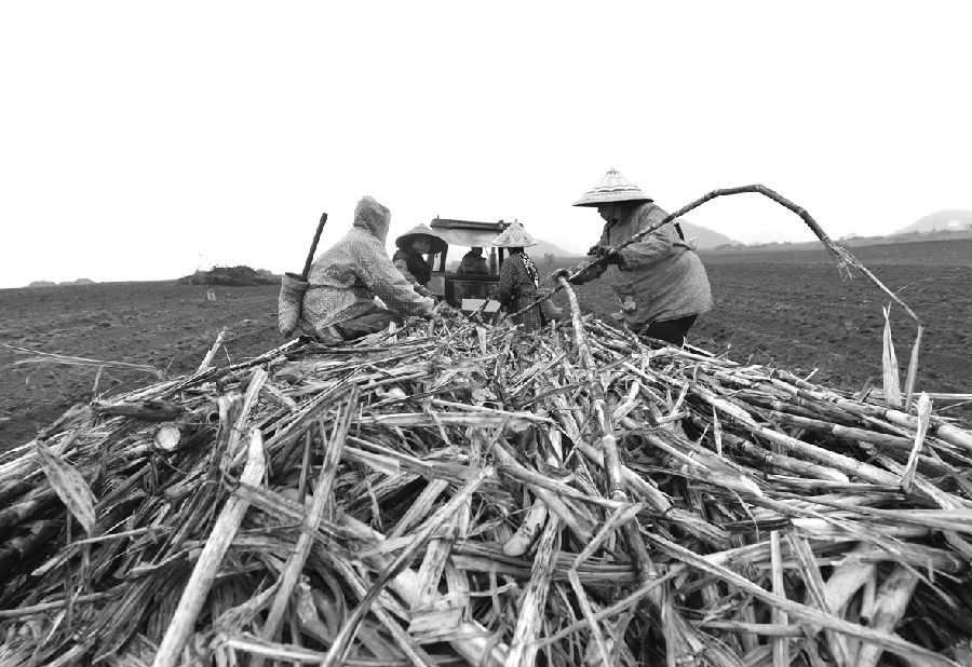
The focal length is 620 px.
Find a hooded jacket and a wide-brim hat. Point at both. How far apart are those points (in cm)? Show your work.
Hooded jacket: at (359, 274), depth ≈ 333.9 cm
Wide-brim hat: at (612, 191), depth ≈ 346.0 cm
Difference in the image plane ≈ 146.0 cm
Depth difference = 346.0 - 333.9 = 12.1 cm
Total distance = sqrt(difference in the image plane^2 + depth difference^2) = sqrt(146.0^2 + 12.1^2) = 146.5 cm
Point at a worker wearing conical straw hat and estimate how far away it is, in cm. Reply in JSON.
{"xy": [645, 262], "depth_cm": 332.1}
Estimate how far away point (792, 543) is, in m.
1.396
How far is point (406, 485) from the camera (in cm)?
155.3
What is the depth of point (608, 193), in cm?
345.0
